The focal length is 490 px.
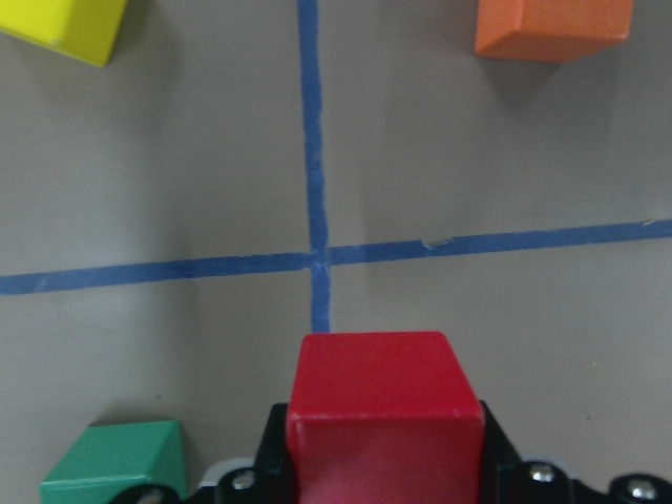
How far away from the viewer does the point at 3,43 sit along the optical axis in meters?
0.223

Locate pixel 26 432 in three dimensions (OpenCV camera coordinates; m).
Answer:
(-0.164, 0.094, 0.255)

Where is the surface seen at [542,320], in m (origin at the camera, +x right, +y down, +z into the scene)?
(0.113, 0.037, 0.270)

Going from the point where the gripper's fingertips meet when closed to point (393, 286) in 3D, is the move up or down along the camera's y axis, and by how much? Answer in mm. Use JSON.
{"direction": "up", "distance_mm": 40}

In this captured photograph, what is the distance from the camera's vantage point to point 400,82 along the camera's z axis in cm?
24.1

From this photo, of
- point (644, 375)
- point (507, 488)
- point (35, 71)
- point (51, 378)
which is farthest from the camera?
point (644, 375)

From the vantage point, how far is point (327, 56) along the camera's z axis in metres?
0.236

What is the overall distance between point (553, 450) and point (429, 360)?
0.177 m

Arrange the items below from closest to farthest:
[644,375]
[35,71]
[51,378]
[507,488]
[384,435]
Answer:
[507,488] → [384,435] → [35,71] → [51,378] → [644,375]

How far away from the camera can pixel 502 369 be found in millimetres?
273

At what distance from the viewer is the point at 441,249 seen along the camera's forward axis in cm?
25.8

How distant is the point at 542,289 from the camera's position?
26.7 cm

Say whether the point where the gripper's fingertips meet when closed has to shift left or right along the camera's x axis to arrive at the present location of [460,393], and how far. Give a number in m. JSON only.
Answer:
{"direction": "right", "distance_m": 0.023}

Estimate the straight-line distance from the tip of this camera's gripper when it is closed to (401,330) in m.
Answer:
0.107

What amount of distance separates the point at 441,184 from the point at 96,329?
0.192 meters

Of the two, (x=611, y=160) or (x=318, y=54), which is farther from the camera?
(x=611, y=160)

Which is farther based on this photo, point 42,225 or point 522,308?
point 522,308

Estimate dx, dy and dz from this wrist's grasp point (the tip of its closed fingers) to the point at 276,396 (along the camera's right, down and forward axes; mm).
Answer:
(-46, 20, 104)

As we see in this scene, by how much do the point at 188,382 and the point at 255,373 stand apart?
0.036 m

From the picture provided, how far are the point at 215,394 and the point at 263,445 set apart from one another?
0.137 meters

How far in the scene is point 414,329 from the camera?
10.40 inches

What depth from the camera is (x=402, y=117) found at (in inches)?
9.61

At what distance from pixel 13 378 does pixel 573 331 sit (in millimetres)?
301

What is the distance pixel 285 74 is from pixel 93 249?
128 mm

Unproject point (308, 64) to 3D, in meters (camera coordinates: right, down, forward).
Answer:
(-0.015, -0.092, 0.236)

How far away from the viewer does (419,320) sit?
0.864 feet

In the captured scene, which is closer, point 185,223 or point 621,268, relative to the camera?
point 185,223
